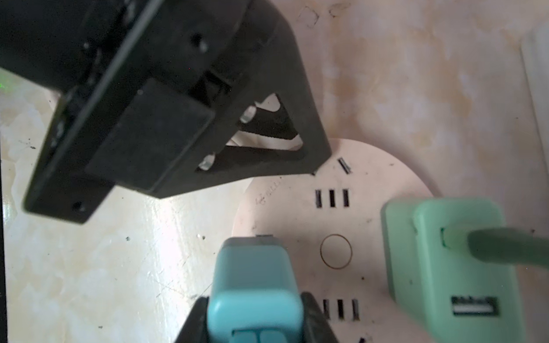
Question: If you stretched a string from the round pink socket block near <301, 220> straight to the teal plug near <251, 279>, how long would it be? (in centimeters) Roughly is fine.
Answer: 6 centimetres

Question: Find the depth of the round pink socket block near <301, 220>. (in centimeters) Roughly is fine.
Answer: 14 centimetres

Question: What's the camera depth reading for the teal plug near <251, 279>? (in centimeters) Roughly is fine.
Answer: 9 centimetres

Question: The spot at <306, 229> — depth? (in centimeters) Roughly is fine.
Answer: 14 centimetres

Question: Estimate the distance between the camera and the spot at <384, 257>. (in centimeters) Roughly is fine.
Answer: 14 centimetres

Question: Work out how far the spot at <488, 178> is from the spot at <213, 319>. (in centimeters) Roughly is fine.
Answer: 16 centimetres

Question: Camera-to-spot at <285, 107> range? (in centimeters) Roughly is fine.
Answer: 10 centimetres

